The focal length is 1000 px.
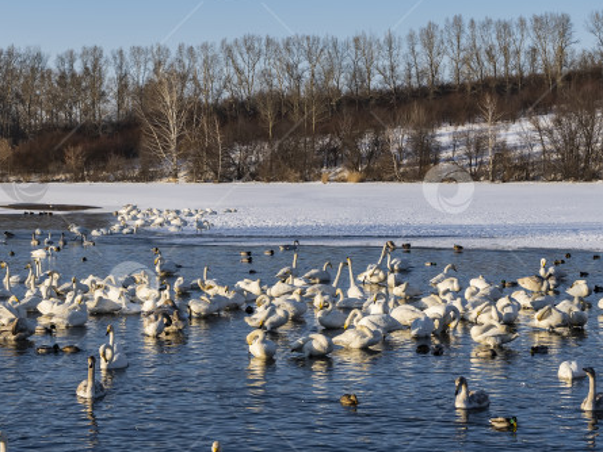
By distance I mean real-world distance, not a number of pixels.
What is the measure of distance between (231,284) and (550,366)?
10.3 metres

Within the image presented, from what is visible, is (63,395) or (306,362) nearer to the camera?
(63,395)

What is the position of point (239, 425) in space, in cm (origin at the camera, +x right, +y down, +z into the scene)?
(-78, 250, 1256)

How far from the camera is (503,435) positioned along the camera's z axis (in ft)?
40.6

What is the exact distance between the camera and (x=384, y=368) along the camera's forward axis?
51.6ft

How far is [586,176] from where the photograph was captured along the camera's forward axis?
7944 centimetres

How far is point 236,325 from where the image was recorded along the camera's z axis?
19593mm

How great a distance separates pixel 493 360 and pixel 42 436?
7.65 m

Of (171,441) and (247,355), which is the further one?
(247,355)

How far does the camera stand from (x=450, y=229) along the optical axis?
39449mm

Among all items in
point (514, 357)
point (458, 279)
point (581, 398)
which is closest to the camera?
point (581, 398)

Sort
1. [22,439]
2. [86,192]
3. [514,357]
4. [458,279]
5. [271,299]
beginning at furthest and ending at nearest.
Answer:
1. [86,192]
2. [458,279]
3. [271,299]
4. [514,357]
5. [22,439]

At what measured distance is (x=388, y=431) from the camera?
12.4 meters

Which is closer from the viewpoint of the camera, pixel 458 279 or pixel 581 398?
pixel 581 398

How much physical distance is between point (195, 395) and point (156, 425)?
4.95 ft

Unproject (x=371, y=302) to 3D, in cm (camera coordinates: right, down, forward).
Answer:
(137, 150, 1995)

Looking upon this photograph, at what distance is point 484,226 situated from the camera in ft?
131

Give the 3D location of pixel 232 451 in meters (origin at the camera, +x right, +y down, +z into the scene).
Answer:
(-0.80, 2.59, 11.56)

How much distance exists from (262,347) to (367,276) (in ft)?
31.2

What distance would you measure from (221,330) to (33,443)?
298 inches

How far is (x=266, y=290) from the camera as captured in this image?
22388mm

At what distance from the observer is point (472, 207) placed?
1949 inches

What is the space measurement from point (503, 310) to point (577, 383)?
14.1 ft
